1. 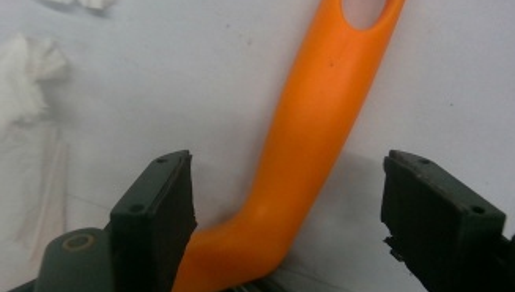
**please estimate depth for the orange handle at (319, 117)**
about 4.0 inches

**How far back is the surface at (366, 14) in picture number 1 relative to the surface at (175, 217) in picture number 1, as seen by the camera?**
about 1.4 inches

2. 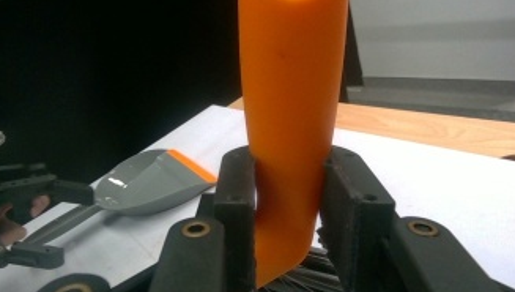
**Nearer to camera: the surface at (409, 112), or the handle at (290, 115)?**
the handle at (290, 115)

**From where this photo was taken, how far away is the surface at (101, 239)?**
about 18.0 inches

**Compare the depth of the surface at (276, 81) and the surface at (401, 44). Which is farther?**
the surface at (401, 44)

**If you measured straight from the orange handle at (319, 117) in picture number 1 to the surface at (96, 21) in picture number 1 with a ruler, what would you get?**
about 3.2 inches

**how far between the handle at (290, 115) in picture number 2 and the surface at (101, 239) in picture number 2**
about 17.8 inches

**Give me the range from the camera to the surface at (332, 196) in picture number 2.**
about 3.5 inches

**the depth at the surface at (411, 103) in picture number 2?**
about 64.9 inches

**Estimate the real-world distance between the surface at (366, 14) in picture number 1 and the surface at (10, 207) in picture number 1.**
about 5.3 inches

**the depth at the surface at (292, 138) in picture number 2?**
about 3.4 inches

